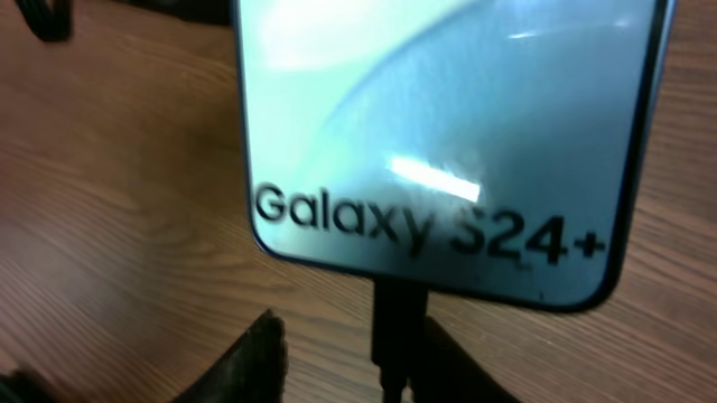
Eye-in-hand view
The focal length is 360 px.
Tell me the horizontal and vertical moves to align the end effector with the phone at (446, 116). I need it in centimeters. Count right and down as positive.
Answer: (+1.5, -5.8)
